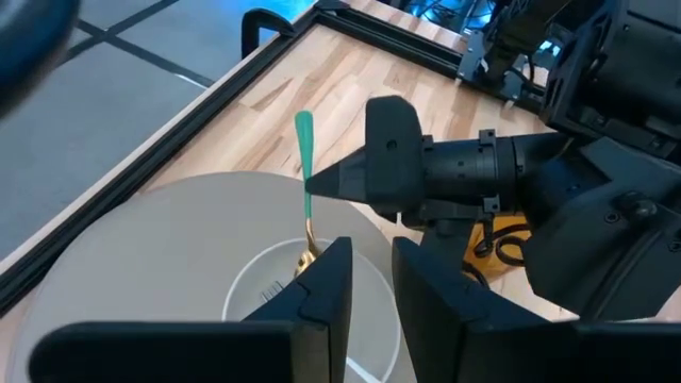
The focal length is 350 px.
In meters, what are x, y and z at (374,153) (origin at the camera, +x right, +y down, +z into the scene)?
(0.018, -0.024, 0.200)

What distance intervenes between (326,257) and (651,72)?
0.20 meters

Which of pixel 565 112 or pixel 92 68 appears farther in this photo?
pixel 92 68

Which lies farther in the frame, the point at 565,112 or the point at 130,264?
the point at 130,264

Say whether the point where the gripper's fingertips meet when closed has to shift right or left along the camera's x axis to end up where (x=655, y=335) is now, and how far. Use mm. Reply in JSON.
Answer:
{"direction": "right", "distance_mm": 22}

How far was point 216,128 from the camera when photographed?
495 millimetres

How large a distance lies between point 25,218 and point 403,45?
4.787 feet

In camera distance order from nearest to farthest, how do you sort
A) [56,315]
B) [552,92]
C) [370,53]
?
[552,92], [56,315], [370,53]

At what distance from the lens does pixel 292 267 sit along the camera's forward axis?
40.4 centimetres

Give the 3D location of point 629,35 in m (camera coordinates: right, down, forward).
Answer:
(0.143, -0.080, 0.171)

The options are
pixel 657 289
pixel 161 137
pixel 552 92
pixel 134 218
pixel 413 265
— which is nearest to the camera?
pixel 413 265

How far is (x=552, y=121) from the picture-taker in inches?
7.89

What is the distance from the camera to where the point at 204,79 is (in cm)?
184.5

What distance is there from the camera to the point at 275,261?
40.3cm

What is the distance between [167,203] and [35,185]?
1348 mm

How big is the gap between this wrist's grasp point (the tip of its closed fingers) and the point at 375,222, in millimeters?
351

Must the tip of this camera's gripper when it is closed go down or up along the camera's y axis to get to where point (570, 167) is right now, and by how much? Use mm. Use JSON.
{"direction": "up", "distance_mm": 35}

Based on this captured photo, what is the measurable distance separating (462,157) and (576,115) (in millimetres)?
67

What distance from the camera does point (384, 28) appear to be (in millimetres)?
722

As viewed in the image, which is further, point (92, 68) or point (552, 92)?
point (92, 68)

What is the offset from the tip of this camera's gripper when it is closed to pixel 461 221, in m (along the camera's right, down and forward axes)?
(0.069, -0.001, 0.120)

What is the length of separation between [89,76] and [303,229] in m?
1.87

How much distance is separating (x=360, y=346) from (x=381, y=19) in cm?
67.2

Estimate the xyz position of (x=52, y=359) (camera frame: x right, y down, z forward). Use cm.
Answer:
(-3.0, 1.7, 3.6)

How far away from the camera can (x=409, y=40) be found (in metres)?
0.72

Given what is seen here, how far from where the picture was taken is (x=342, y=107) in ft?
1.89

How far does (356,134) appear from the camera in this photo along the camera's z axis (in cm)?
54.5
